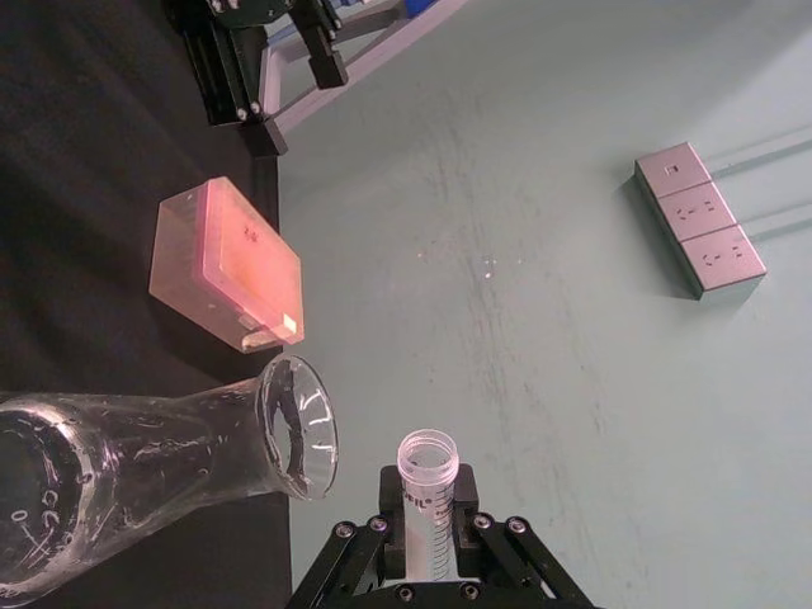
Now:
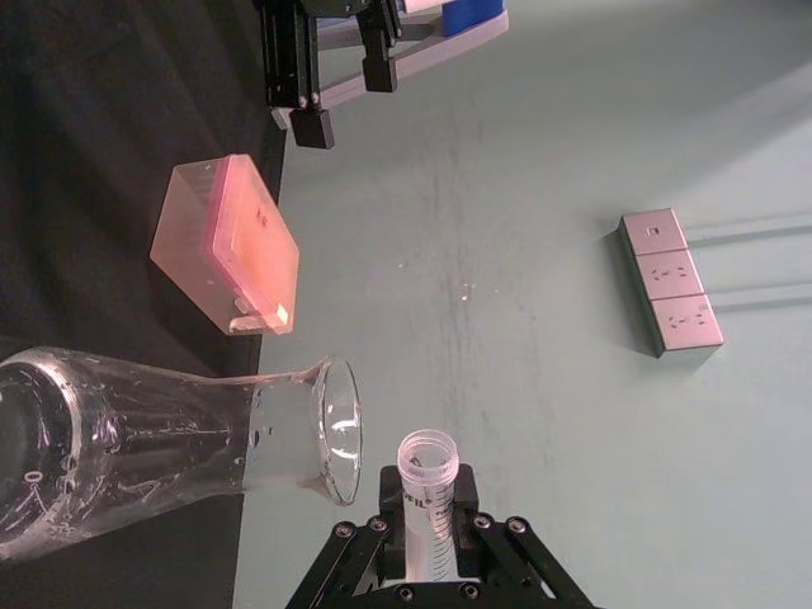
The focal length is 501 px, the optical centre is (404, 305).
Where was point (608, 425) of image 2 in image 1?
[656, 378]
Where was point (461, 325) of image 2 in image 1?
[489, 303]
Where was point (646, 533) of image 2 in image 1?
[715, 482]
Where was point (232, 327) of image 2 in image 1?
[246, 345]
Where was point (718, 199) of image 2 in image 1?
[739, 122]
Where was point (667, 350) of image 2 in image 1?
[707, 290]
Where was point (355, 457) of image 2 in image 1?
[331, 449]
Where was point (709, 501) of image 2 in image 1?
[779, 440]
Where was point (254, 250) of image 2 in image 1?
[247, 267]
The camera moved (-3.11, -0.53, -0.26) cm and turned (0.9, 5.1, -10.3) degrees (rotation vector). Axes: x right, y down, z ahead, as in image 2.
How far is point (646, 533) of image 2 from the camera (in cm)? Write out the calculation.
Same point in image 1: (715, 482)
Lens distortion: small
Without the rotation = (715, 482) rotated by (-0.9, -5.1, 10.3) degrees = (623, 529)
Parallax in x = 623 - 646 = -23 px
Pixels from centre = 623 - 404 = 219 px
Depth = (focal length * move right - pixels from centre * move ahead) / parallax = (501 * (-3.11) - 219 * (-0.26)) / (-23) = (-1558.11 - (-56.94)) / (-23) = -1501.17 / (-23) = 65.3 cm
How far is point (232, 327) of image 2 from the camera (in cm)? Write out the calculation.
Same point in image 1: (246, 345)
Lens distortion: small
Without the rotation = (246, 345) rotated by (-0.9, -5.1, 10.3) degrees = (190, 320)
Parallax in x = 190 - 232 = -42 px
Pixels from centre = 190 - 404 = -214 px
Depth = (focal length * move right - pixels from centre * move ahead) / parallax = (501 * (-3.11) - (-214) * (-0.26)) / (-42) = (-1558.11 - 55.64) / (-42) = -1613.75 / (-42) = 38.4 cm
